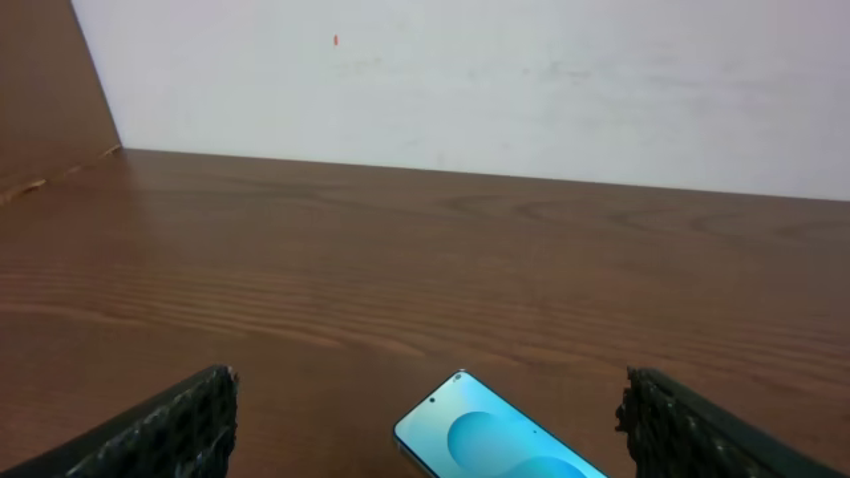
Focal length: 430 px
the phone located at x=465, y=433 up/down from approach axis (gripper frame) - 14.6cm down
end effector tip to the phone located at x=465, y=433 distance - 18.5cm
